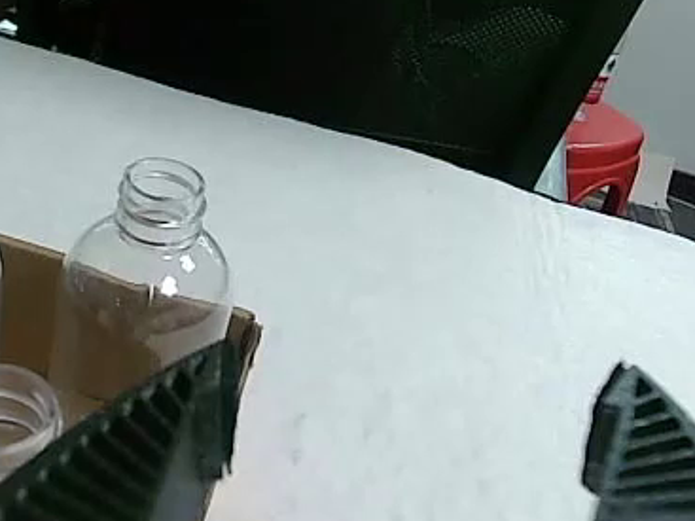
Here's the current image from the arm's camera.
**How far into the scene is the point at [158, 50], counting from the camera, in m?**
0.619 meters.

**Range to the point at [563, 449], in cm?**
31.8 centimeters.

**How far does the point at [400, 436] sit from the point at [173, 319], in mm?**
134 millimeters.

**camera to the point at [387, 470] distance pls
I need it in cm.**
28.9 centimeters.

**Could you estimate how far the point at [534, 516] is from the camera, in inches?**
11.4 inches.

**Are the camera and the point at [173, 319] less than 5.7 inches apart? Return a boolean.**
False

